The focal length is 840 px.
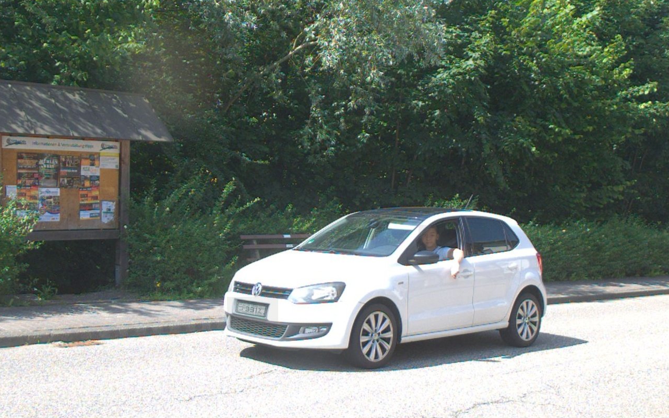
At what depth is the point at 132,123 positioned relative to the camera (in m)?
11.4

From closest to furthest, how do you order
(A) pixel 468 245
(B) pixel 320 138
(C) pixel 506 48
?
(A) pixel 468 245, (B) pixel 320 138, (C) pixel 506 48

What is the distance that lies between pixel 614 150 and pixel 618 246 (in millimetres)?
6083

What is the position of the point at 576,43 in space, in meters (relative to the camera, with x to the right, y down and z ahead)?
(4.83, -3.16, 17.14)

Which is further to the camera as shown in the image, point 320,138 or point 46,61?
point 320,138

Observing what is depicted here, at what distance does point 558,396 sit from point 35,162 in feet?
24.0

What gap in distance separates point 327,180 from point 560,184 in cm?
609

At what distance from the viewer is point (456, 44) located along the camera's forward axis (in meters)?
16.9

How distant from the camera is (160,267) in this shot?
11463 mm

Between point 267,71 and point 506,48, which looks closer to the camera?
point 267,71

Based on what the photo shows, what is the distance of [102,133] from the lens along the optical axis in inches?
429

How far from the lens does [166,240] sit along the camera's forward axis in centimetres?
1135

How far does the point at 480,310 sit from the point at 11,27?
26.2 feet

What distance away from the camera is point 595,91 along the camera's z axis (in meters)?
18.7

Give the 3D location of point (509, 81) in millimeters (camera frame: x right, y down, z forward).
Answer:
(3558, -2489, 17438)

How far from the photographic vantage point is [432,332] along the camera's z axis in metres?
8.15

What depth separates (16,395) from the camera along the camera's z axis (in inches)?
233

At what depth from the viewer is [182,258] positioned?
1149 centimetres

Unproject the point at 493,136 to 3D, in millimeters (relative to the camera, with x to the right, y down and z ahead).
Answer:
(3286, -1415, 17591)

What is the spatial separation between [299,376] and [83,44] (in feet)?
28.4

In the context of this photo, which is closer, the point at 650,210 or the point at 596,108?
the point at 596,108

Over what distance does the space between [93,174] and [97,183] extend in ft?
0.44

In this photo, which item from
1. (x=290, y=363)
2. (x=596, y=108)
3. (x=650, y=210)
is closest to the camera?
(x=290, y=363)
